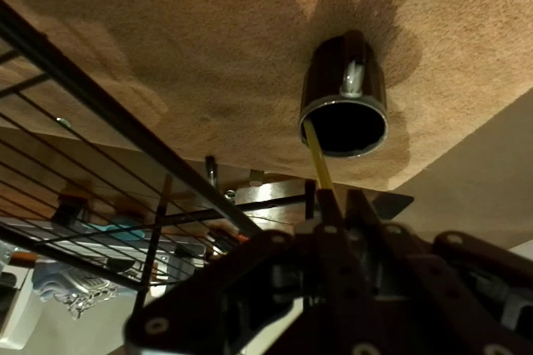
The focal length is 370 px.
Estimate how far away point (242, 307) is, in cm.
10.4
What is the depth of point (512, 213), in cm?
202.1
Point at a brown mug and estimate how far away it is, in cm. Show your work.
Location: (324, 77)
Edge pixels: (338, 35), (345, 157)
Size in pixels = √((345 − 338)² + (157 − 35)²) = 122 px
Actual size ≈ 10.5 cm
Depth = focal length × actual size / size in pixels = 370 × 10.5 / 122 = 31.8 cm
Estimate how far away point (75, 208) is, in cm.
64.0
